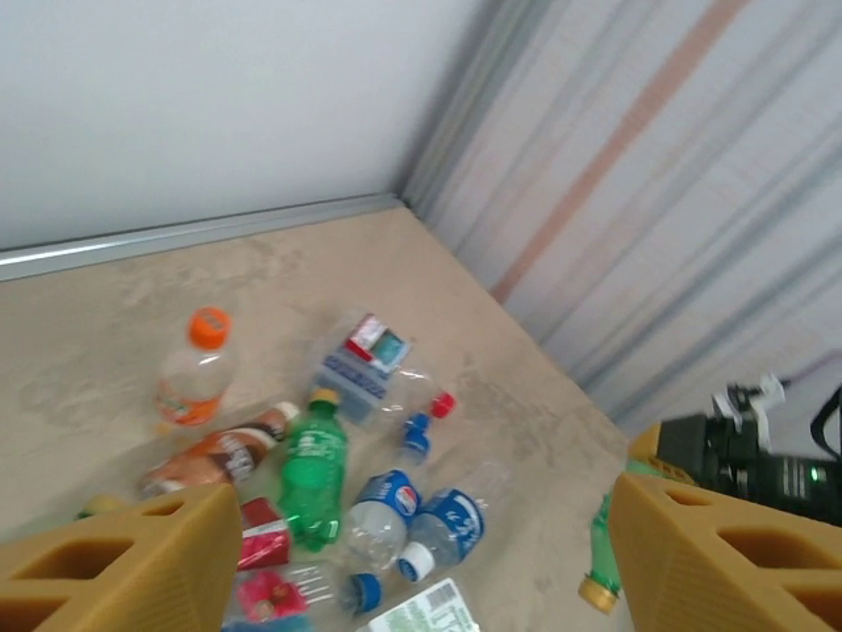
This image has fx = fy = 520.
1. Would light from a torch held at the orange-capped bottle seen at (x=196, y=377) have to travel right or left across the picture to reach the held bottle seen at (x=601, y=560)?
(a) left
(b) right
b
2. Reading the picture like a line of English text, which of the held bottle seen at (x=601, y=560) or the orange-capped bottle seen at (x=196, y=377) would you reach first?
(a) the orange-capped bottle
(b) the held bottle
a
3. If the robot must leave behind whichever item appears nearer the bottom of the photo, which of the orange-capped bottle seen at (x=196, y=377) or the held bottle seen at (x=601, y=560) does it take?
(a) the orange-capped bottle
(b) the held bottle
a
